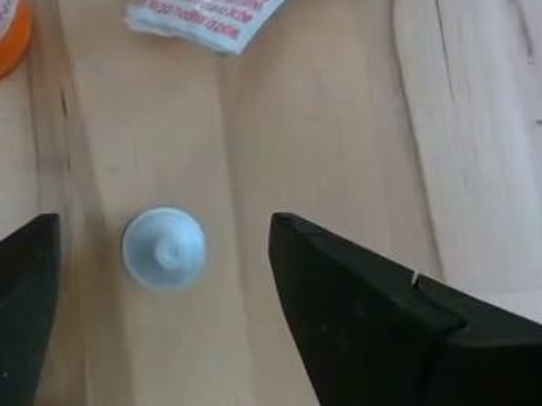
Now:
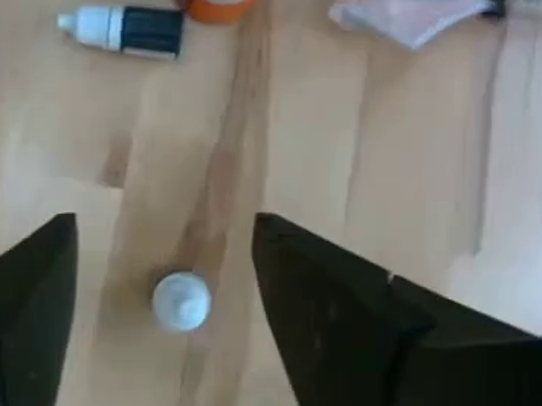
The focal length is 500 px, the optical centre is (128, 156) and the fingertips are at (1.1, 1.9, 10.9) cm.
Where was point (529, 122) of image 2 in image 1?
[460, 85]
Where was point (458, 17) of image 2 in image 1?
out of view
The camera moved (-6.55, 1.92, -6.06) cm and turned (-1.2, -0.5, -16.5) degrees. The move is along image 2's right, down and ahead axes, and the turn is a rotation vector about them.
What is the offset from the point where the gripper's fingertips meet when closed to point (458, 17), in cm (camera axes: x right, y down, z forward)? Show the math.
Match in image 1: out of view, so can't triangulate
Estimated depth ≈ 16.9 cm
Right of the camera ≈ 11.3 cm
Down from the camera ≈ -4.8 cm
Offset = (right, down, depth) − fingertips = (11.3, -4.8, 16.9) − (1.1, 1.9, 10.9) = (10.2, -6.7, 6.0) cm
Between the fingers? no
